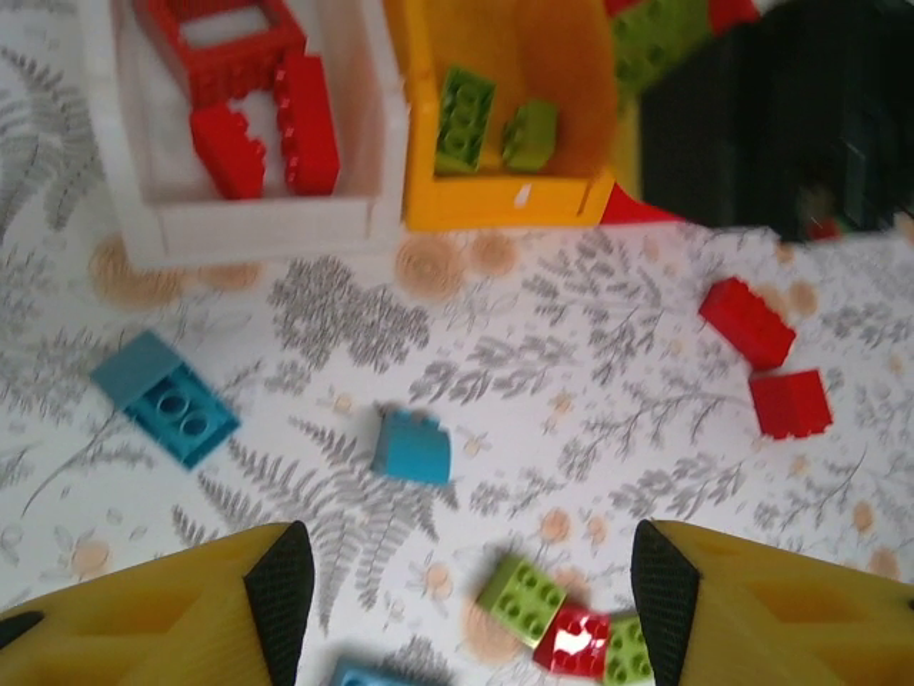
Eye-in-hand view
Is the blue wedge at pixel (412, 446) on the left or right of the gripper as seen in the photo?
left
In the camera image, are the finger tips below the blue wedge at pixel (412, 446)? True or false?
true
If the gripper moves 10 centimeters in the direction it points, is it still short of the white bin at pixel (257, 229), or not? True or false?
true
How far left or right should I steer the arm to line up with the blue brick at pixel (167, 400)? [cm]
left by 12.8
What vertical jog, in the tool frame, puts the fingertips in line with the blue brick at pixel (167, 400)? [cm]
down by 5.3
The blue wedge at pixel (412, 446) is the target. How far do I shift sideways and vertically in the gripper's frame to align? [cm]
left by 2.6, then down by 8.7
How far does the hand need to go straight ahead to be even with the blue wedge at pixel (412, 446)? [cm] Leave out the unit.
14.7
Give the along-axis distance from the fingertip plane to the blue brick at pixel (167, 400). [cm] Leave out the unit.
13.1
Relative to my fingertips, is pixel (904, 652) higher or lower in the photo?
lower
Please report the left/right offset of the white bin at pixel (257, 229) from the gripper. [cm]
left by 9.5
